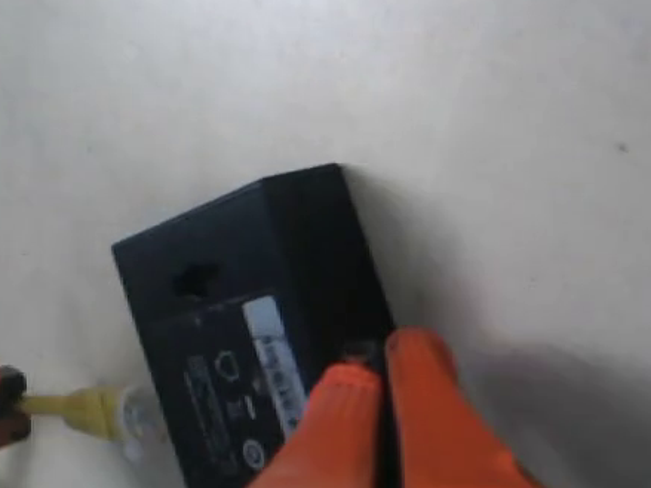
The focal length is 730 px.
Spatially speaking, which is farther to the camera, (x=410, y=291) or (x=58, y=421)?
(x=58, y=421)

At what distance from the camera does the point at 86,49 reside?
19.1cm

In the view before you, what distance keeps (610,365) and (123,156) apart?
0.422 feet

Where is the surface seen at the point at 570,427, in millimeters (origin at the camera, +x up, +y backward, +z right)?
(-32, -126, 42)

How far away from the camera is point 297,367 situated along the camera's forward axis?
125 millimetres

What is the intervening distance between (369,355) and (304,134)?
0.057 metres

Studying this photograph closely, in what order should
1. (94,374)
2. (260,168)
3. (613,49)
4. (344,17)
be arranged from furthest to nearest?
(94,374)
(260,168)
(344,17)
(613,49)

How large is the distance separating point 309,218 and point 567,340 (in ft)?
0.160

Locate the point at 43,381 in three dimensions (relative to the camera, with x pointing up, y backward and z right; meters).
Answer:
(-0.043, -0.241, -0.088)

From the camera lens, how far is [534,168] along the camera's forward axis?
119 mm

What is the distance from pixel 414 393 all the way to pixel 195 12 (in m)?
0.105

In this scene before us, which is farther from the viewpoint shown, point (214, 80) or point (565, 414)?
point (214, 80)

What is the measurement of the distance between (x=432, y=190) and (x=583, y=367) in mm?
40

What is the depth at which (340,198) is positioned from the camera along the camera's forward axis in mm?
138

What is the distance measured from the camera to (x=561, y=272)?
4.74 inches

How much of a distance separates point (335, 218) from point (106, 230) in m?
0.091

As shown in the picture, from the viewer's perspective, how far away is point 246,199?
0.124m

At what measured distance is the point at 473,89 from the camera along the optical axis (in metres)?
0.123

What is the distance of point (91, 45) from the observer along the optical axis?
0.621 ft

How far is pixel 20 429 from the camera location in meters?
0.220

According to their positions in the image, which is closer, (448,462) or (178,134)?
(448,462)

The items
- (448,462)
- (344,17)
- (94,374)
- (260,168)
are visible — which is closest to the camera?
(448,462)

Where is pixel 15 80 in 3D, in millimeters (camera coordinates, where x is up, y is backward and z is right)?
(47, -215, -88)
